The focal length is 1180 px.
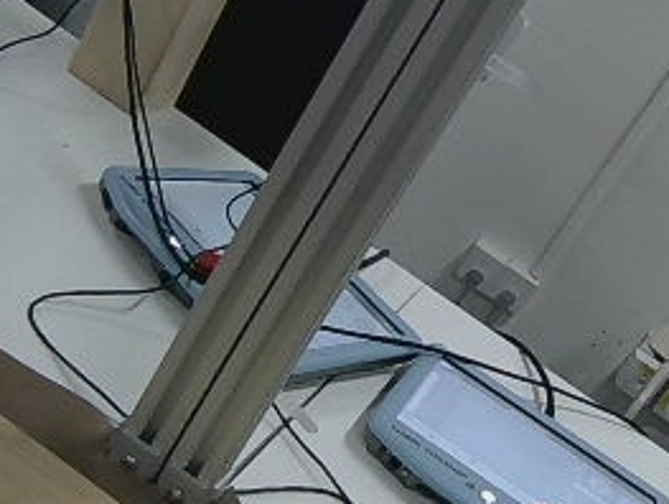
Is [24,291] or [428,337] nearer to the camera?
[24,291]

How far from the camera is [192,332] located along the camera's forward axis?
0.648 metres

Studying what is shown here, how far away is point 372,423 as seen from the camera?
1012 millimetres

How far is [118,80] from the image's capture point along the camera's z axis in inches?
52.82

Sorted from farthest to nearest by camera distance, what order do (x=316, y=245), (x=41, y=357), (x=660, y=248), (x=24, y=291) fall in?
(x=660, y=248) → (x=24, y=291) → (x=41, y=357) → (x=316, y=245)

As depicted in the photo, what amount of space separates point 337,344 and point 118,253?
21.5cm

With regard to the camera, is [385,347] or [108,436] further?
[385,347]

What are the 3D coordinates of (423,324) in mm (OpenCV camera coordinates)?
(97, 79, 1273)

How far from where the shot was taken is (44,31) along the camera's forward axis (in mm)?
1421

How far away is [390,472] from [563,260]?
1.649 metres

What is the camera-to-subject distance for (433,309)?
1.324 metres

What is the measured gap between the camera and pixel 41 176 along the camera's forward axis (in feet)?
3.771

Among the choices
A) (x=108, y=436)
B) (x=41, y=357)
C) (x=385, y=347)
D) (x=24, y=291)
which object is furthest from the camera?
(x=385, y=347)

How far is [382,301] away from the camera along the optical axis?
1.197m

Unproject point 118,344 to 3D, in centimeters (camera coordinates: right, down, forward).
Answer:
(-17.5, 7.6, 98.1)

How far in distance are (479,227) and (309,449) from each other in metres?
1.696

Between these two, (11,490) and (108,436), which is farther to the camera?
(108,436)

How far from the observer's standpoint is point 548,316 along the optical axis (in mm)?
2635

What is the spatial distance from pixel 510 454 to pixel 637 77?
1525mm

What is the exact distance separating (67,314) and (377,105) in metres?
0.485

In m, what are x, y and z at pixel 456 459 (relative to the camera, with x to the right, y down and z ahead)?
(0.108, 0.184, 1.030)

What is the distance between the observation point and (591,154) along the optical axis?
2503mm

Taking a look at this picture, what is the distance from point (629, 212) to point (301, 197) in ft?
6.612
